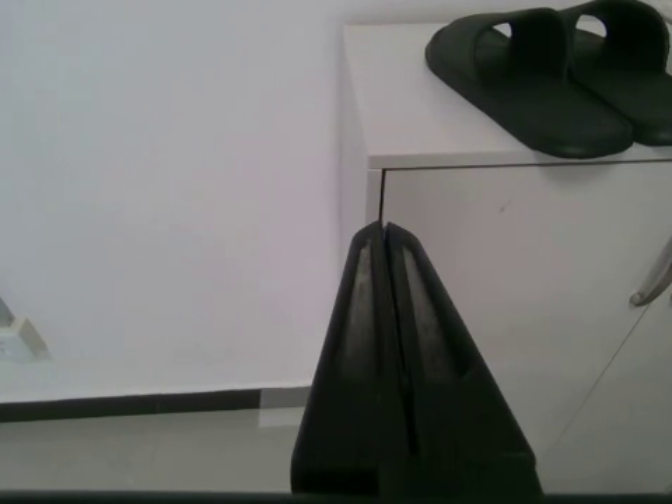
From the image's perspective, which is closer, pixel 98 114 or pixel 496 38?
pixel 496 38

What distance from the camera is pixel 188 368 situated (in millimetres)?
722

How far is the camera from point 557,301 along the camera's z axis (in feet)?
1.042

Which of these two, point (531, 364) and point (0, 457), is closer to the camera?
point (531, 364)

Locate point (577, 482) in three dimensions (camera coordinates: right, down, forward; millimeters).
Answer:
(314, 300, 577)

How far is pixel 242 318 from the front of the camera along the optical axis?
655 millimetres

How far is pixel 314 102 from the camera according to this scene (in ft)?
1.504

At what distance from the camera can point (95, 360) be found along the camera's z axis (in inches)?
27.37

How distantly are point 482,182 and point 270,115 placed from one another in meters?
0.286

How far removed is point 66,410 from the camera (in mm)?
767

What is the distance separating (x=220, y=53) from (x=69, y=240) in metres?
0.298

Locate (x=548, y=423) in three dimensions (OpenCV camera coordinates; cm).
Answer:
(21.4, 17.4, 45.2)

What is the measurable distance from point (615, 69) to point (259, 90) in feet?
1.004

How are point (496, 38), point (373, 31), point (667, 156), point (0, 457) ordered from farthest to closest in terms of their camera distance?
point (0, 457) > point (373, 31) > point (496, 38) > point (667, 156)

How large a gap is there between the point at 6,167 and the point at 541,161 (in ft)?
1.720

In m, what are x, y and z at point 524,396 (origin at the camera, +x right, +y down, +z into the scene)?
(0.171, 0.132, 0.407)

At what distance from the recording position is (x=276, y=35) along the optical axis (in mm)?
424

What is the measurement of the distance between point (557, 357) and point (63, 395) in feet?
2.456

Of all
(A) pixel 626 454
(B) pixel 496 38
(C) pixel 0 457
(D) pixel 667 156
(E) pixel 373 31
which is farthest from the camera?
(C) pixel 0 457

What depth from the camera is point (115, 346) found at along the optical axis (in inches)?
26.74

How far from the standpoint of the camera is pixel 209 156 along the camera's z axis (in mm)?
492

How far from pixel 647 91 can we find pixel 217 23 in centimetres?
34.6

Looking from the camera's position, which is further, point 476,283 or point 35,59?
point 35,59
